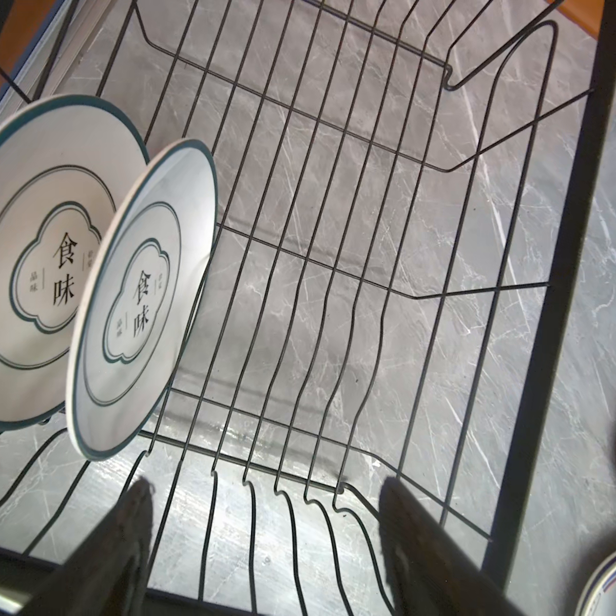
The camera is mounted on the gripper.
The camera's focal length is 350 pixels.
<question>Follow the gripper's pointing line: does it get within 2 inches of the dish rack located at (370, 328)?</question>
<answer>no</answer>
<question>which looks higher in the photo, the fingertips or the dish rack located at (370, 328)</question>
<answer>the dish rack located at (370, 328)</answer>
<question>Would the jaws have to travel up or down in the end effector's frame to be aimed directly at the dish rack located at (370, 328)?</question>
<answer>down</answer>
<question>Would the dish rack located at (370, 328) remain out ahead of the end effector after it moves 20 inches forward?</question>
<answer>no</answer>
